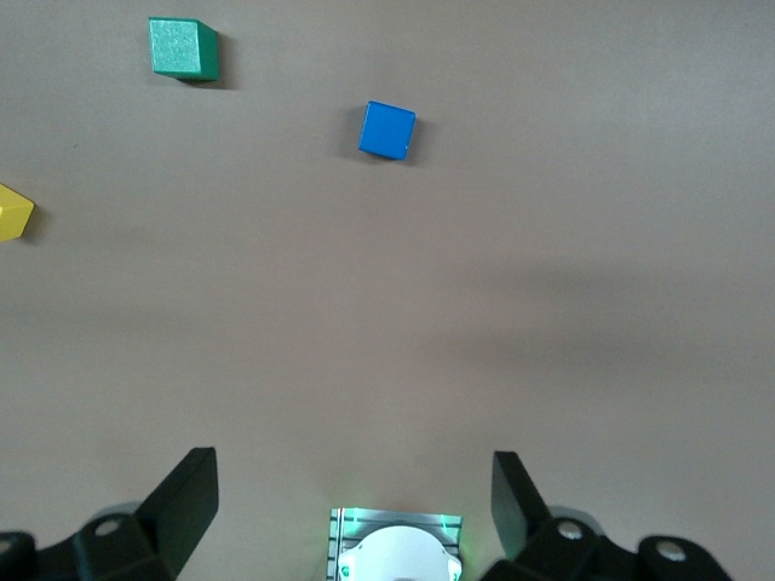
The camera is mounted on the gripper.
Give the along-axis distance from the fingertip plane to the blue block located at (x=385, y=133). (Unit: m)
Around 0.339 metres
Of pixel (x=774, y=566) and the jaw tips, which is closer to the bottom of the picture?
Pixel (x=774, y=566)
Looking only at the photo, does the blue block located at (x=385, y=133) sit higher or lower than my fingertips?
Higher
